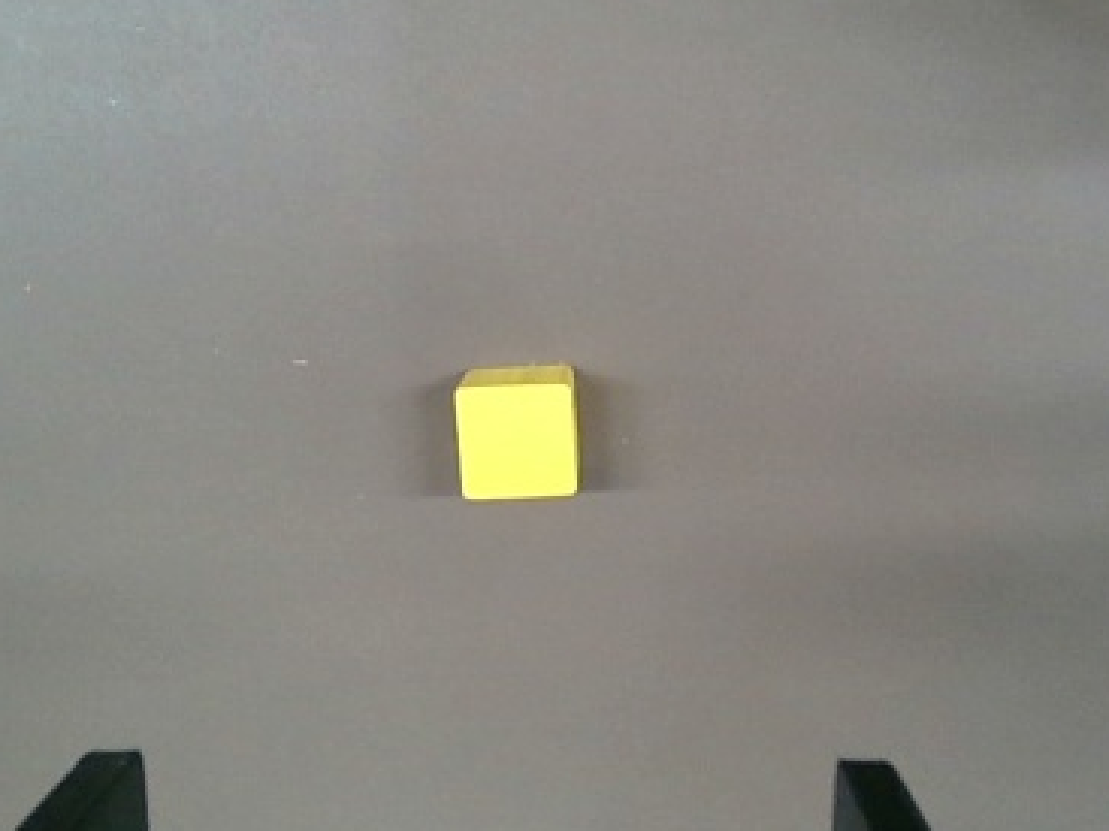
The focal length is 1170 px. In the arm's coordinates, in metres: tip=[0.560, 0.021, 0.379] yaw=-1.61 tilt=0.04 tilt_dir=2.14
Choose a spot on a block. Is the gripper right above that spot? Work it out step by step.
Block: at (518, 433)
Where the gripper would land: (572, 396)
Error right in the image: about -0.022 m
Error up in the image: about -0.016 m
Image right, in the arm's axes = (cos(yaw), sin(yaw)) = (cos(-1.61), sin(-1.61)) = (-0.039, -0.999)
Image up, in the arm's axes = (-sin(yaw), cos(yaw)) = (0.999, -0.039)
Move = error right * image right + error up * image up = -0.022 * (-0.039, -0.999) + (-0.016) * (0.999, -0.039) = (-0.015, 0.023) m
Target = tip + move = (0.560, 0.021) + (-0.015, 0.023) = (0.545, 0.044) m
Length of the move = sqrt((-0.015)^2 + 0.023^2) = 0.027 m
Lined up (within 0.02 m)? 0.027 >= 0.02, so no
